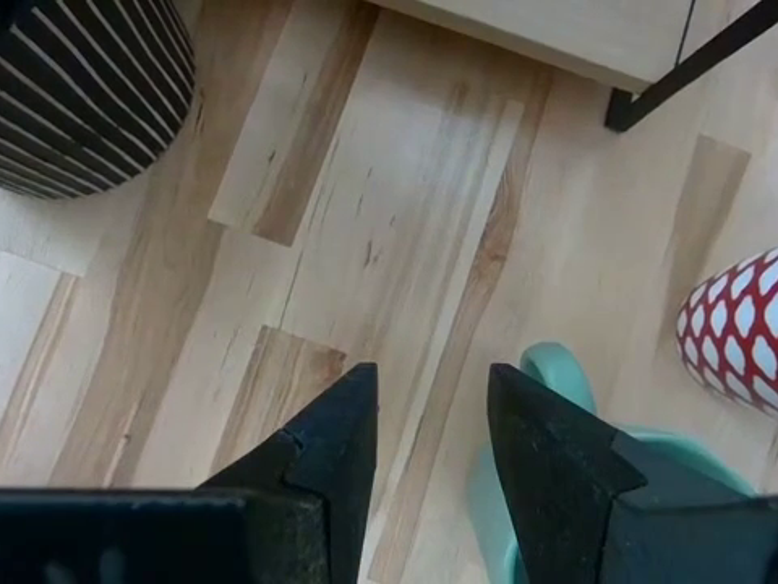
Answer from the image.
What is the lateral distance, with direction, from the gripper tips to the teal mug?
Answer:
right 46 millimetres
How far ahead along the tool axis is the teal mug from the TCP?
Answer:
73 millimetres
